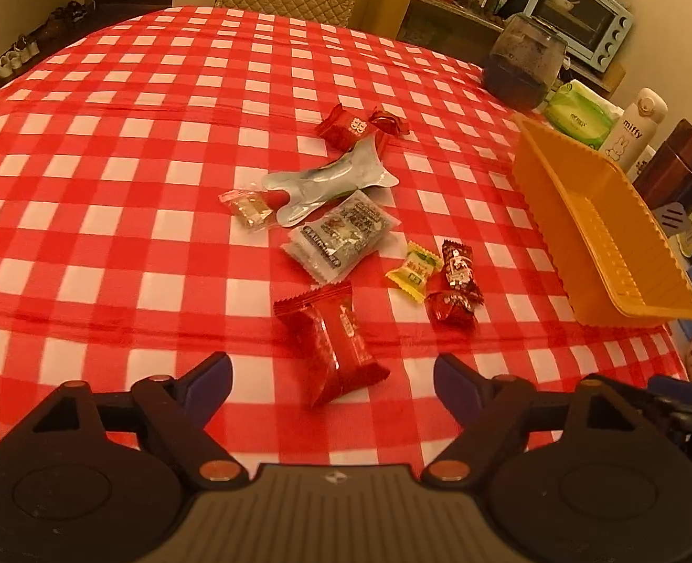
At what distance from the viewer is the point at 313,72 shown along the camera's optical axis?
444mm

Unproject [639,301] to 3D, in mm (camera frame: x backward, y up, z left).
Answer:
(-375, -29, -355)

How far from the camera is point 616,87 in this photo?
1.091 m

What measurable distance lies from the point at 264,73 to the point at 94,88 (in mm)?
201

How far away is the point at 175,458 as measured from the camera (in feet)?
0.207

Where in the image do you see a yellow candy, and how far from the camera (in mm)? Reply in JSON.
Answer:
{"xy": [414, 270], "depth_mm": 277}

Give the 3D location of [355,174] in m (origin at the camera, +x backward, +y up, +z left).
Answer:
(-0.304, 0.085, -0.008)

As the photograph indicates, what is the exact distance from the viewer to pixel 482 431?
74mm

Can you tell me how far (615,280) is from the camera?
384mm

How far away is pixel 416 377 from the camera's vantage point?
0.239 m

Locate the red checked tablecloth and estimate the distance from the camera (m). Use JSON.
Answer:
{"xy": [83, 204], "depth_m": 0.238}

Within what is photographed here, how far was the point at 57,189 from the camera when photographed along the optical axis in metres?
0.236

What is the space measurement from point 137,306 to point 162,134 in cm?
17.4

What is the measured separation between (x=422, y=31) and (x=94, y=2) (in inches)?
104.52

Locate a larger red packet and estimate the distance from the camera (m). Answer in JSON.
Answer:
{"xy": [335, 346], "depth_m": 0.207}

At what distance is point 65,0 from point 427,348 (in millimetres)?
3242

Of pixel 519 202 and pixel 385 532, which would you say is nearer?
pixel 385 532

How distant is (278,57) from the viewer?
1.461ft

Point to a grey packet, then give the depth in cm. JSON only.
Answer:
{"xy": [340, 236], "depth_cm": 26.2}

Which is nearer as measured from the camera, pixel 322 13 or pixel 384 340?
pixel 384 340

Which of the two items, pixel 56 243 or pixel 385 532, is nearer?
pixel 385 532

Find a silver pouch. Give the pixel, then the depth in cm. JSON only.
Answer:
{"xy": [330, 183], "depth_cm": 29.1}
